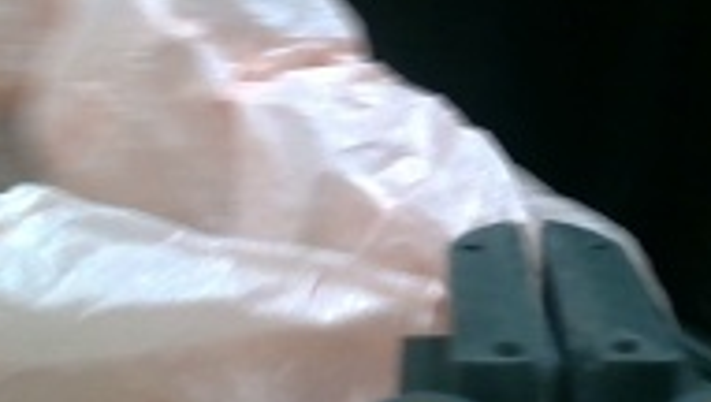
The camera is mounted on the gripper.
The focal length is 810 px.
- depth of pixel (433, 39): 141.6 cm
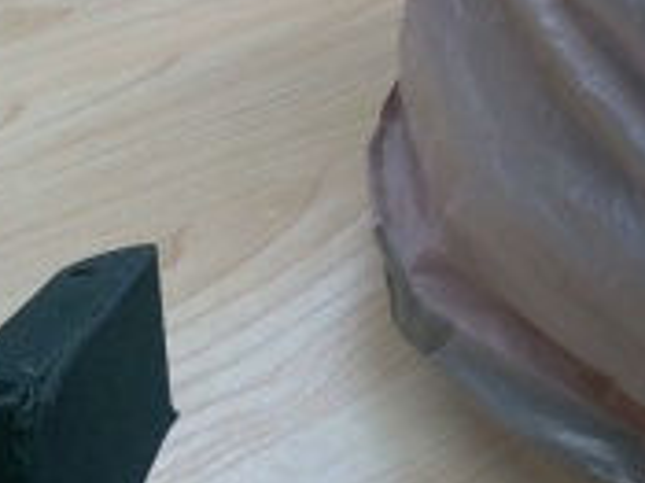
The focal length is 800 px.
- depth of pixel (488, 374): 16.5 cm
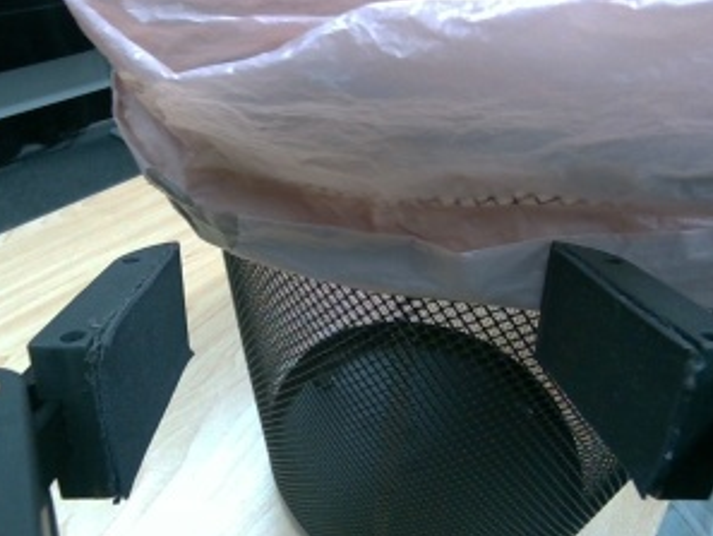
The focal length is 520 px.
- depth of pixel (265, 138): 11.5 cm
